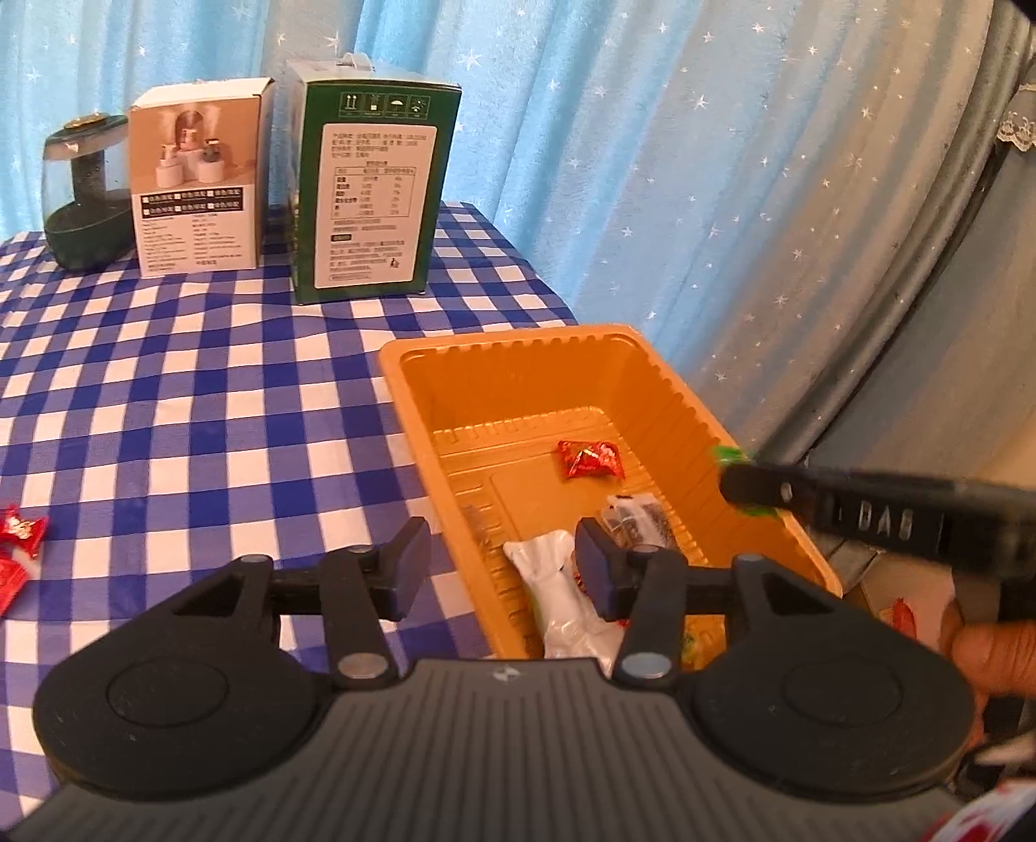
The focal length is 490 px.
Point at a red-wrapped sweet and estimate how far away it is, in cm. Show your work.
Location: (590, 458)
Edges: (559, 459), (621, 460)
Size in the image = √((621 − 559)² + (460 − 459)²) = 62 px
Actual size ≈ 4.6 cm
Distance from the camera = focal length × actual size / size in the image = 490 × 4.6 / 62 = 36.4 cm
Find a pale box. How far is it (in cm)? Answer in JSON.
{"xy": [198, 188], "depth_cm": 35.2}
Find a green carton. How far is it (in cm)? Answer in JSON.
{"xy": [370, 195], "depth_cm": 36.2}
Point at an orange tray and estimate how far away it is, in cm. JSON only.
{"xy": [415, 415], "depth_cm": 26.2}
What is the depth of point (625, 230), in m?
0.772
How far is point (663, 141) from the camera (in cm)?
65.4
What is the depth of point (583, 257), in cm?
81.4
